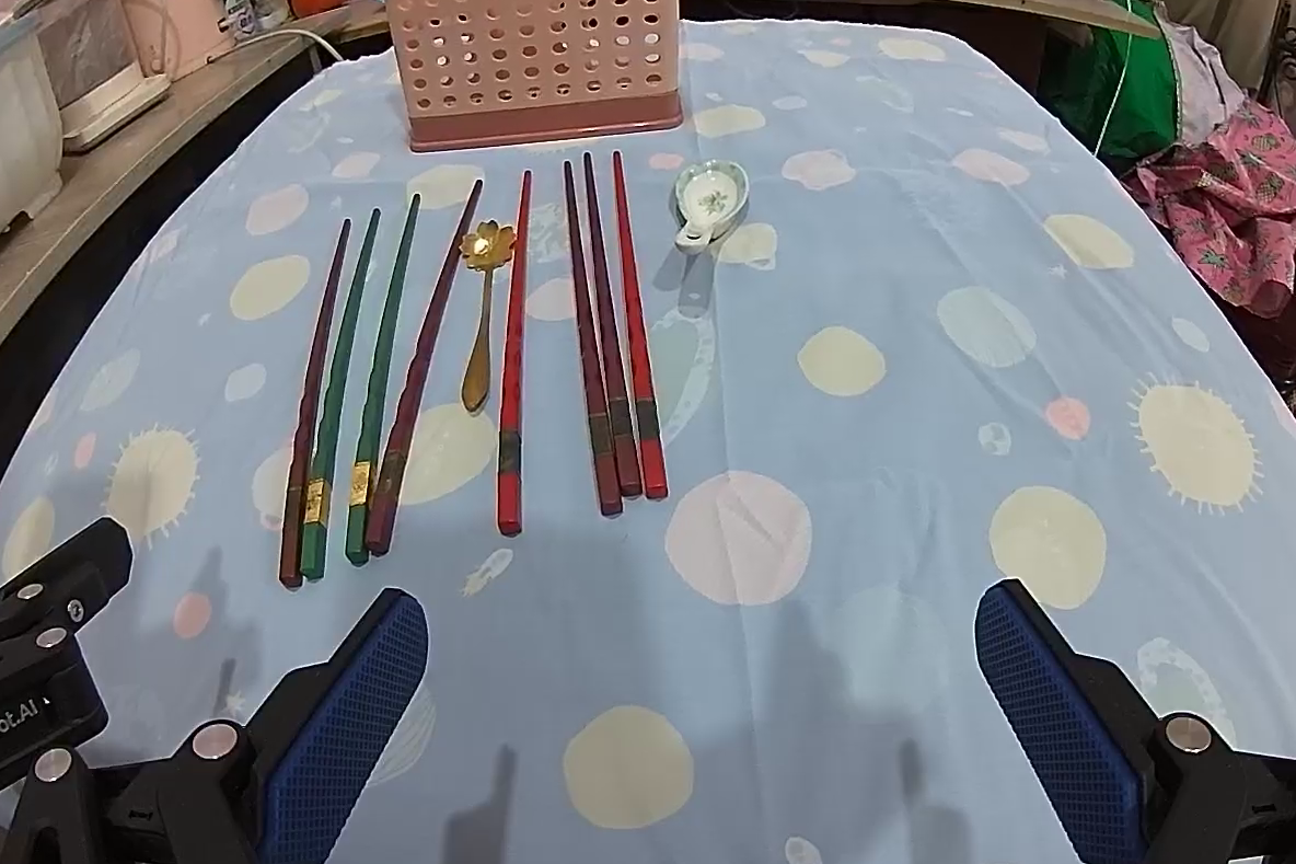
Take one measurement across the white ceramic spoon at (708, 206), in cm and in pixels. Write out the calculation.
Physical span ~ 3.7 cm
Edge pixels: (673, 206), (745, 206)
Apparent span = 745 - 673 = 72 px
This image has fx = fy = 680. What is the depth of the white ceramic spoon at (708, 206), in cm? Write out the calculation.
Depth = focal length * physical span / apparent span = 680 * 3.7 / 72 = 34.9 cm
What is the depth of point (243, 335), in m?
0.286
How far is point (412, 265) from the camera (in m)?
0.314
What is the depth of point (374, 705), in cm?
8.7
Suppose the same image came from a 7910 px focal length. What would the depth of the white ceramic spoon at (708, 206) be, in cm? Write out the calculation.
Depth = focal length * physical span / apparent span = 7910 * 3.7 / 72 = 406.5 cm
